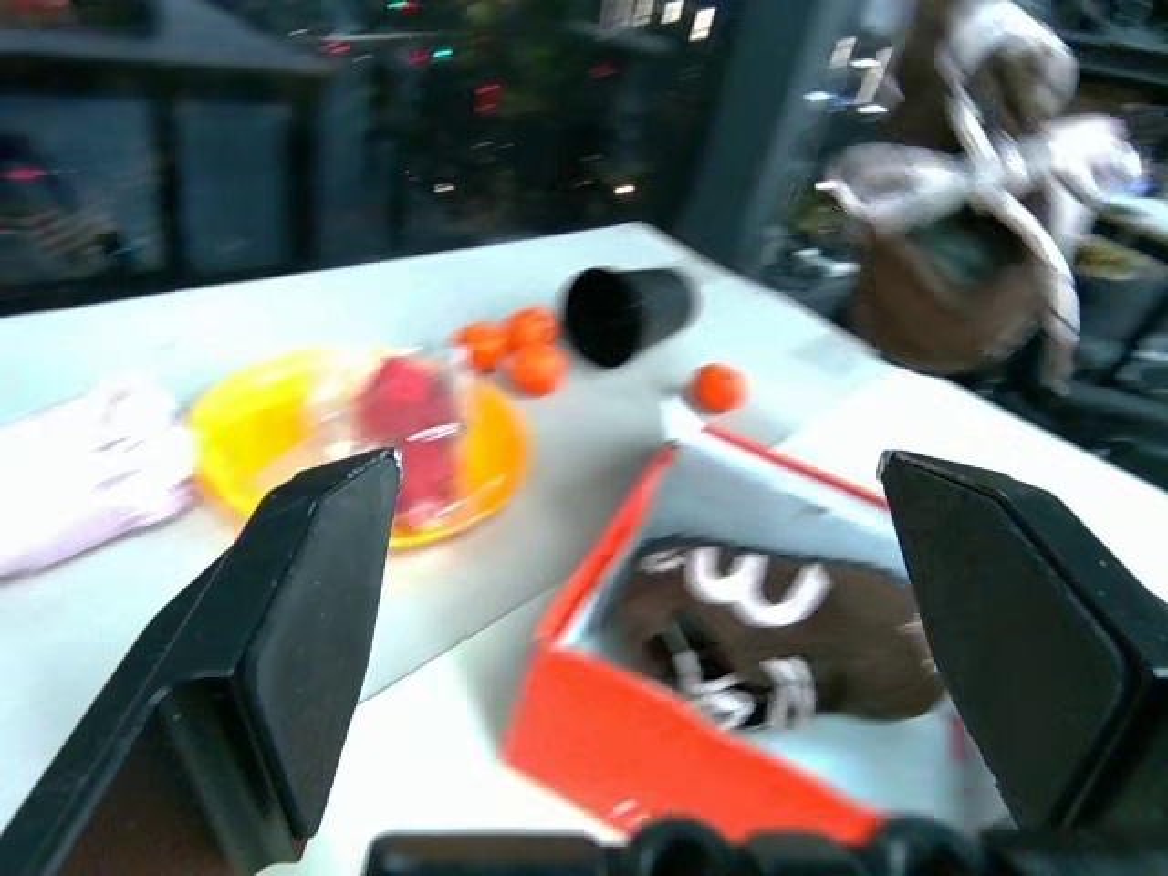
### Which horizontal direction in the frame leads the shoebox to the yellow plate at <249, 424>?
left

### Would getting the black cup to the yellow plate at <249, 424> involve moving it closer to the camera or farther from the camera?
closer

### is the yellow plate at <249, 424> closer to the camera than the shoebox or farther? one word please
farther

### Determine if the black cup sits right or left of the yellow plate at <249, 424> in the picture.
right

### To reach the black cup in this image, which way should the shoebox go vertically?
up

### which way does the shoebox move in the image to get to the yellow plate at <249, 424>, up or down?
up

